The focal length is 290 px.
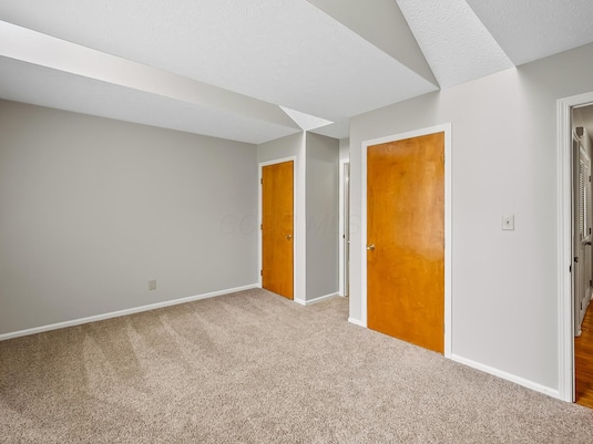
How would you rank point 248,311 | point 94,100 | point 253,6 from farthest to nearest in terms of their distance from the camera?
point 248,311, point 94,100, point 253,6

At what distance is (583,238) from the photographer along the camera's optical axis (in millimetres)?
3463

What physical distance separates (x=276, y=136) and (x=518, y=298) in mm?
3333

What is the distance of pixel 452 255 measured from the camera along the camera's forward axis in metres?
2.54

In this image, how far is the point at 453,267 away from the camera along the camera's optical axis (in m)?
2.53

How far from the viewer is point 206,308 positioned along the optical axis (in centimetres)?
378

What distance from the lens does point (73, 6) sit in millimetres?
1519

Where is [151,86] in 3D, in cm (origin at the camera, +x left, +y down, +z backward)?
(131, -121, -260)

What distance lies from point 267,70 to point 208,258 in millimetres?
2836

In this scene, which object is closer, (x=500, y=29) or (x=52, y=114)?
(x=500, y=29)

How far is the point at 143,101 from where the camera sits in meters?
2.81

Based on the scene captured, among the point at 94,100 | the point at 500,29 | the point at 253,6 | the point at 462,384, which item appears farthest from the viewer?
the point at 94,100

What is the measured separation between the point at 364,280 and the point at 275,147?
2.38m

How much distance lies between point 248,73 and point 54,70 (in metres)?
1.44

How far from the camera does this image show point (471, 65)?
7.42ft

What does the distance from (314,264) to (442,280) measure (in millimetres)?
1800

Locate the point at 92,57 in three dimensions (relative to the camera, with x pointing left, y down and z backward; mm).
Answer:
(1625, -1313, -2296)

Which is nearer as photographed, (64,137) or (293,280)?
(64,137)

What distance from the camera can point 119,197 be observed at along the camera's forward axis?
3.44 metres

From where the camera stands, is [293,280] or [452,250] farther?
[293,280]

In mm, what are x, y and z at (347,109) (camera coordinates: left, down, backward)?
(-523, -1169, -3052)

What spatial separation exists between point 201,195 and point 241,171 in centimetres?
77

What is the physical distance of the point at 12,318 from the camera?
9.28ft
